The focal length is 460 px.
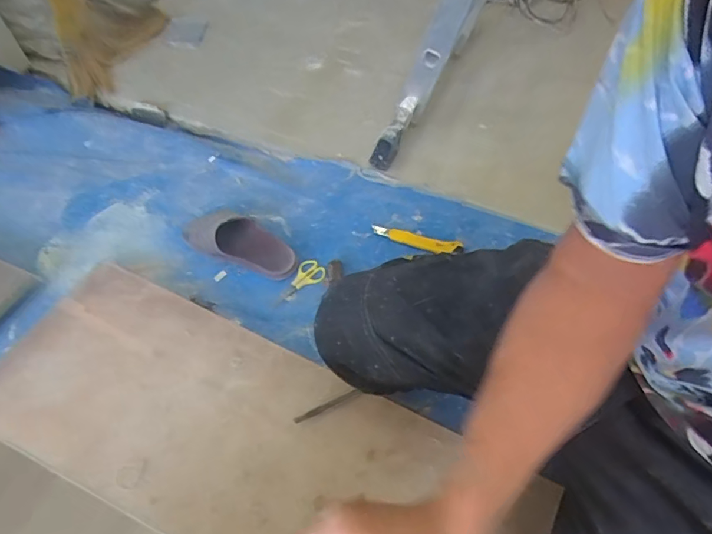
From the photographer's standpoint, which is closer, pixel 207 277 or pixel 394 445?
pixel 394 445

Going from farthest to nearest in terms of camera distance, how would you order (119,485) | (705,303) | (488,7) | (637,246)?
1. (488,7)
2. (119,485)
3. (705,303)
4. (637,246)

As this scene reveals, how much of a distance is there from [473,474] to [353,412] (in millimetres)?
374

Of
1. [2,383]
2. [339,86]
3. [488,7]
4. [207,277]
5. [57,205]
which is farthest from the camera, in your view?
[488,7]

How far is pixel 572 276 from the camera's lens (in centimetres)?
33.1

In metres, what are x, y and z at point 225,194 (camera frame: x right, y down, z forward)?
(-0.278, -0.154, 0.975)

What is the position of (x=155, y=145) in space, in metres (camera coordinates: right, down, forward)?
(-0.461, -0.278, 1.051)

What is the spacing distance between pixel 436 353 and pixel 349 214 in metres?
0.496

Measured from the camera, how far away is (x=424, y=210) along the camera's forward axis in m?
0.943

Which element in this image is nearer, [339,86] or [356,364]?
[356,364]

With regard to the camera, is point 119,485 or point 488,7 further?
point 488,7

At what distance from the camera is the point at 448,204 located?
95.3 centimetres

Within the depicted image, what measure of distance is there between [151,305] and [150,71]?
0.822 meters

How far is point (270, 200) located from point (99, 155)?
1.384ft

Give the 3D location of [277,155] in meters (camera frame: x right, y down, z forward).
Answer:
(-0.184, -0.262, 1.075)

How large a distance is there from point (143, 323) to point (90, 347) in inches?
3.38

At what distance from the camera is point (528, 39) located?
51.14 inches

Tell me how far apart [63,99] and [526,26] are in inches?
49.46

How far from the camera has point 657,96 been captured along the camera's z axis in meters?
0.222

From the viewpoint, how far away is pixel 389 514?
0.319 metres

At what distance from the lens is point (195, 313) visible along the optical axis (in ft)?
2.550

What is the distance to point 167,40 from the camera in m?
1.316

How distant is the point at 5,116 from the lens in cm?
109.9
